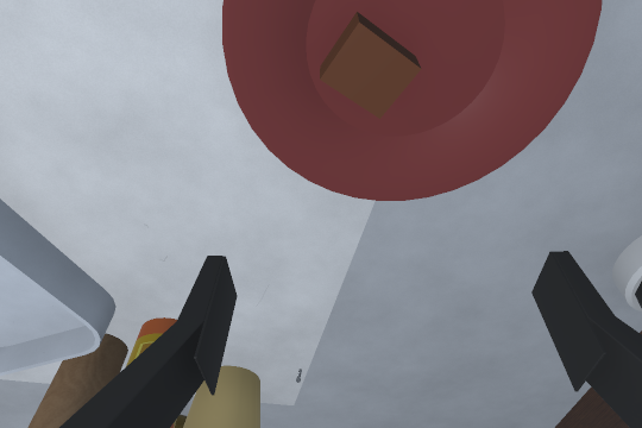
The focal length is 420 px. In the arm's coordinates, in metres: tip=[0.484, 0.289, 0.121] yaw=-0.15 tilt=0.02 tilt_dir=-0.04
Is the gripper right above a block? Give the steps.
Block: pixel (369, 67)
Where the gripper would land: (358, 88)
Offset right in the image ≈ 0.004 m
Offset up in the image ≈ 0.011 m
Image right, in the arm's axes = (cos(yaw), sin(yaw)) = (cos(-0.15), sin(-0.15)) = (0.989, -0.149)
Image up, in the arm's axes = (-sin(yaw), cos(yaw)) = (0.149, 0.989)
Move = offset right × image right + offset up × image up = 0.004 × (0.989, -0.149) + 0.011 × (0.149, 0.989) = (0.006, 0.010) m
Goal = tip + move = (0.484, 0.289) + (0.006, 0.010) = (0.490, 0.299) m
Distance to move = √(0.006² + 0.010²) = 0.012 m
Lined up (within 0.02 m)? 0.012 < 0.02, so yes
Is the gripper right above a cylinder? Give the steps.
Cylinder: pixel (80, 382)
Where the gripper would land: (358, 88)
Offset right in the image ≈ -0.213 m
Offset up in the image ≈ -0.219 m
Image right, in the arm's axes = (cos(yaw), sin(yaw)) = (cos(-0.15), sin(-0.15)) = (0.989, -0.149)
Image up, in the arm's axes = (-sin(yaw), cos(yaw)) = (0.149, 0.989)
Move = offset right × image right + offset up × image up = -0.213 × (0.989, -0.149) + (-0.219) × (0.149, 0.989) = (-0.243, -0.185) m
Goal = tip + move = (0.484, 0.289) + (-0.243, -0.185) = (0.241, 0.104) m
Distance to move = √((-0.243)² + (-0.185)²) = 0.305 m
Lined up (within 0.02 m)? 0.305 ≥ 0.02, so no
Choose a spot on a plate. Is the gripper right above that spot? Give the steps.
Plate: pixel (440, 117)
Where the gripper would land: (358, 88)
Offset right in the image ≈ 0.045 m
Offset up in the image ≈ -0.025 m
Image right, in the arm's axes = (cos(yaw), sin(yaw)) = (cos(-0.15), sin(-0.15)) = (0.989, -0.149)
Image up, in the arm's axes = (-sin(yaw), cos(yaw)) = (0.149, 0.989)
Move = offset right × image right + offset up × image up = 0.045 × (0.989, -0.149) + (-0.025) × (0.149, 0.989) = (0.041, -0.031) m
Goal = tip + move = (0.484, 0.289) + (0.041, -0.031) = (0.525, 0.258) m
Distance to move = √(0.041² + (-0.031)²) = 0.051 m
Lined up (within 0.02 m)? 0.051 ≥ 0.02, so no
